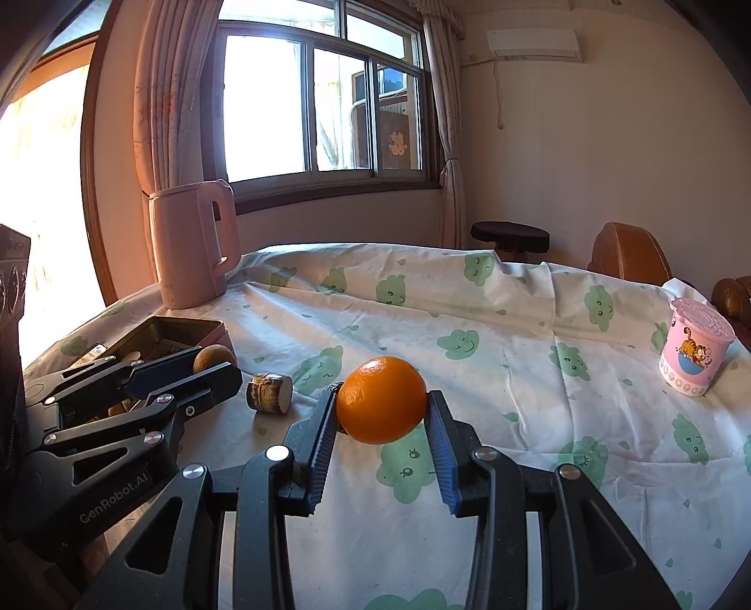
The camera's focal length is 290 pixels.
In standard image coordinates, is the x value of the pink kettle at (x=191, y=268) less than half the image width?

yes

To help someone find the orange at (x=381, y=401), should I tell them to look right of the pink kettle at (x=191, y=268) in the image?

yes

